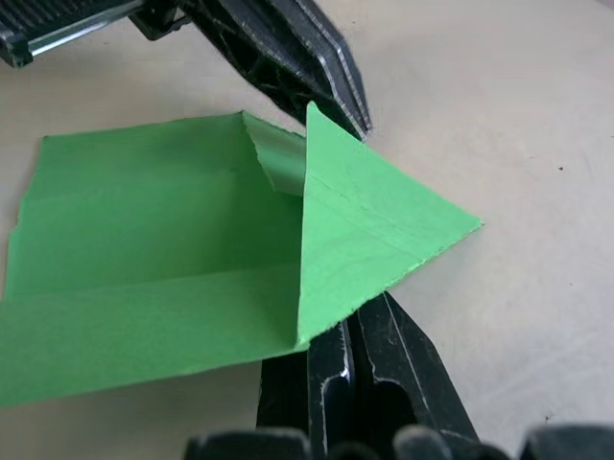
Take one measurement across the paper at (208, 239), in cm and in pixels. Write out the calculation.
Real size ≈ 13.7 cm
Opposite edges: (7, 275), (444, 199)
Apparent size = √((444 − 7)² + (275 − 199)²) = 444 px
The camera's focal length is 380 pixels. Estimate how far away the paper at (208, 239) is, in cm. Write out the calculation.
Distance from the camera = focal length × real size ÷ apparent size = 380 × 13.7 ÷ 444 = 11.7 cm
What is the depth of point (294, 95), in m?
0.117
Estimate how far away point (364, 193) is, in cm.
10.4
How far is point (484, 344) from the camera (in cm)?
9.7
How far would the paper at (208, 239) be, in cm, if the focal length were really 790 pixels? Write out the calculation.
Distance from the camera = focal length × real size ÷ apparent size = 790 × 13.7 ÷ 444 = 24.4 cm
